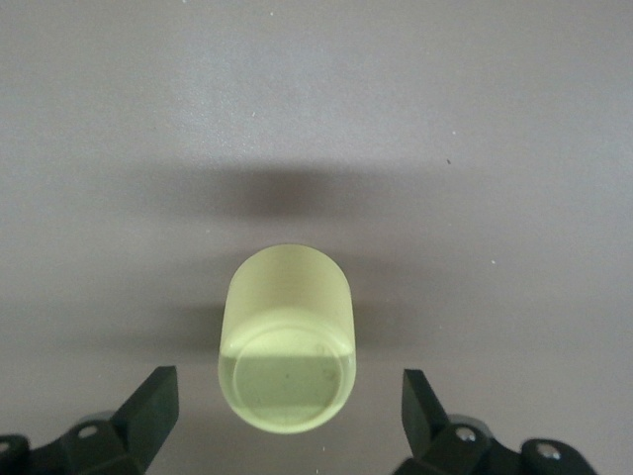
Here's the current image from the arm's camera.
[request] how to center the jaws on the yellow cup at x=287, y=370? left or right, up or down, how much
Roughly is fine.
[reply] left by 0 cm, then up by 1 cm
